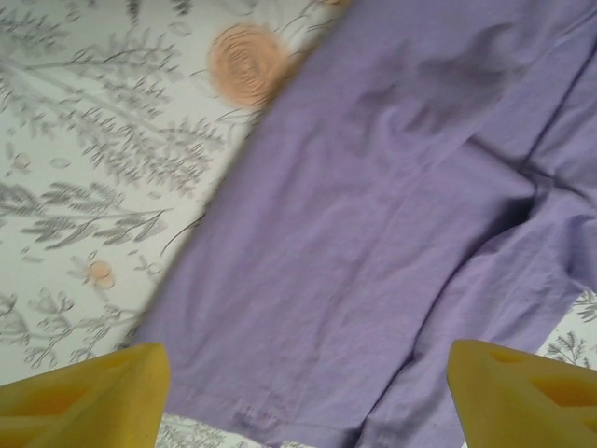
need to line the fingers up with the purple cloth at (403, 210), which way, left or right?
Right.
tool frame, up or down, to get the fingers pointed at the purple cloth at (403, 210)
Down.
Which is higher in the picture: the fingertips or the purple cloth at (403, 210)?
The purple cloth at (403, 210).
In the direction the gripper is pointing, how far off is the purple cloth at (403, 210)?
About 14.3 centimeters.
